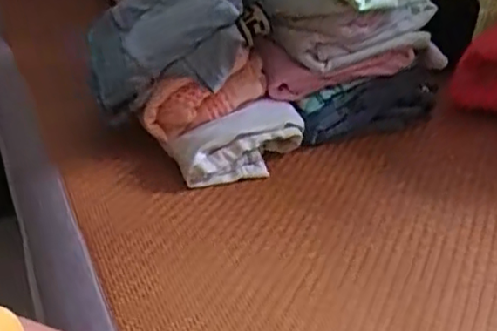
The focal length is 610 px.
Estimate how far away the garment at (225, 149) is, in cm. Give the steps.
Opposite edges: (181, 175), (303, 120)
Actual size ≈ 12.5 cm
Apparent size = sqrt((303 - 181)^2 + (175 - 120)^2) = 134 px
Depth = focal length * actual size / apparent size = 610 * 12.5 / 134 = 56.9 cm
